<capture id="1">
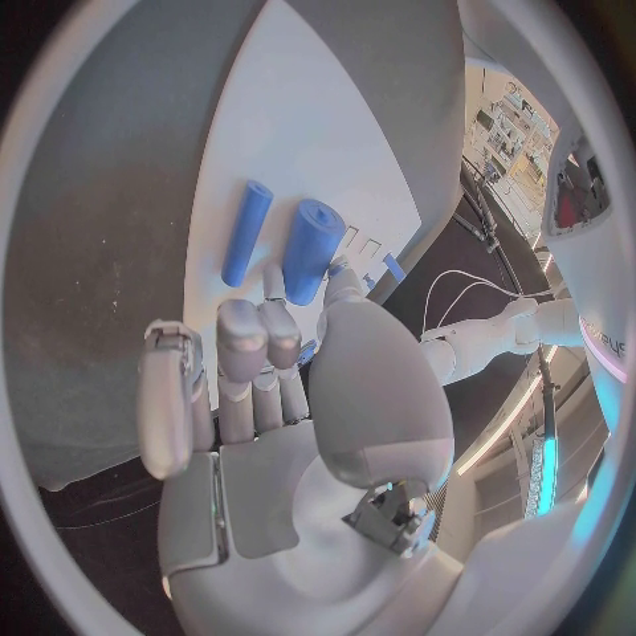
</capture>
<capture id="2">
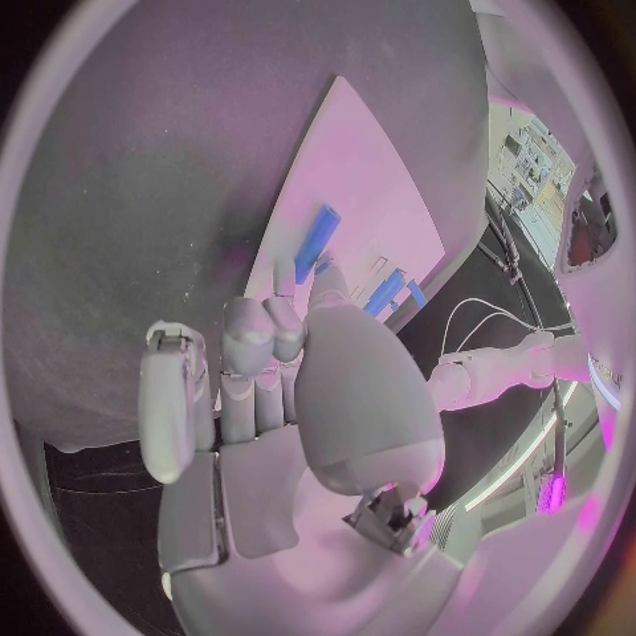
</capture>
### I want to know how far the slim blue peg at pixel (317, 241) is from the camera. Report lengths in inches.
4.8

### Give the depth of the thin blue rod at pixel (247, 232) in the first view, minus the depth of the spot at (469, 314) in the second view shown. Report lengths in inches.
-18.8

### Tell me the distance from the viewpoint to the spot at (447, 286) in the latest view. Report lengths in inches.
24.5

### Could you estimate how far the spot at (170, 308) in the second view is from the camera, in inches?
4.2

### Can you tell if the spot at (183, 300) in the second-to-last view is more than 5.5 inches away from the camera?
no

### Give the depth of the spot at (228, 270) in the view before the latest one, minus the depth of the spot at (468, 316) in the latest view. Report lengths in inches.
-18.4

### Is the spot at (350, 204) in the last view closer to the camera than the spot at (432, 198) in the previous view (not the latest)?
yes

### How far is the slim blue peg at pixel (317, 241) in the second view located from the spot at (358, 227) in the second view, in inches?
1.7

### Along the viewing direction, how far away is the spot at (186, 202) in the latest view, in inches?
2.7

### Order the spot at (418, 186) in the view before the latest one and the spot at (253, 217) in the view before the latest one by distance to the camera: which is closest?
spot at (253, 217) in the view before the latest one

